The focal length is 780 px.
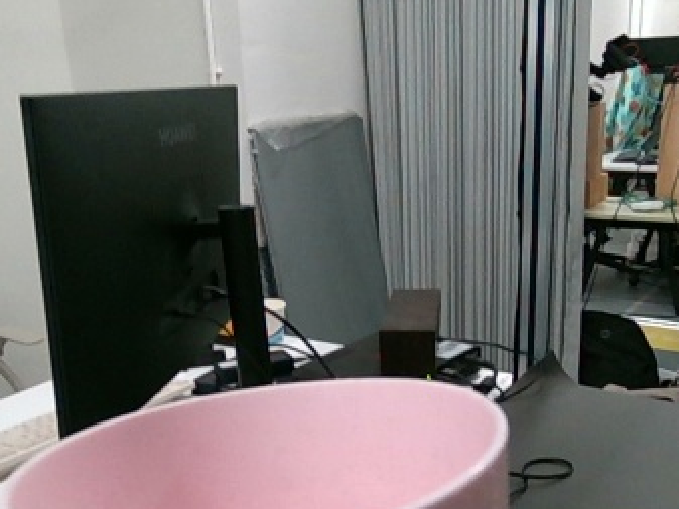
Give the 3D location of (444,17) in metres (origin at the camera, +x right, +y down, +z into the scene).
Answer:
(0.312, -0.697, 2.393)

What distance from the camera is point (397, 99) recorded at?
2544 millimetres

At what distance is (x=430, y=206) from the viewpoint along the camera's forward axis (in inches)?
100.18

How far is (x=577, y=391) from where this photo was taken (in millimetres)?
1151

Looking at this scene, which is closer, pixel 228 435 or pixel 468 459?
pixel 468 459

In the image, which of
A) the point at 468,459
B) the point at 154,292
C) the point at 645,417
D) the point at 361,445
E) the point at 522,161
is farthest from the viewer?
the point at 522,161

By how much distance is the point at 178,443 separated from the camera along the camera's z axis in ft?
0.468

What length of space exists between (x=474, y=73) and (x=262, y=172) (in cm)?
70.2

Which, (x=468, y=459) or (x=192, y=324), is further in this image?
(x=192, y=324)

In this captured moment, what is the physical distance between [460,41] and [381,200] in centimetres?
57.0

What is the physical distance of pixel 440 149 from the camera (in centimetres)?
248.4

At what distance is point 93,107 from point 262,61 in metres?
1.563

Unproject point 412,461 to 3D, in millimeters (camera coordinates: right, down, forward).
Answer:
(13, 37, 135)

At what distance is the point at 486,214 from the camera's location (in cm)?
243.5

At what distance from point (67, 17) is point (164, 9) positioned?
431 mm

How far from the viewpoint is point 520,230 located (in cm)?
116.0

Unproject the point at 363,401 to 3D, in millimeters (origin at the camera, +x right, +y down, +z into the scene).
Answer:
(5, 27, 142)

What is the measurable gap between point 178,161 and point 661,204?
82.94 inches

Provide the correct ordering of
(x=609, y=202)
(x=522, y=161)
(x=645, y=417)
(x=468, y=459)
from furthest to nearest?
(x=609, y=202) → (x=522, y=161) → (x=645, y=417) → (x=468, y=459)

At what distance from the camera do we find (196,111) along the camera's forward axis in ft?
3.189

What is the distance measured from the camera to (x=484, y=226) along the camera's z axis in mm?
2448

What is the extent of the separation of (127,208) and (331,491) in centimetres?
68.1

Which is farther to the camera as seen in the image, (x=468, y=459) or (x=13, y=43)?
(x=13, y=43)
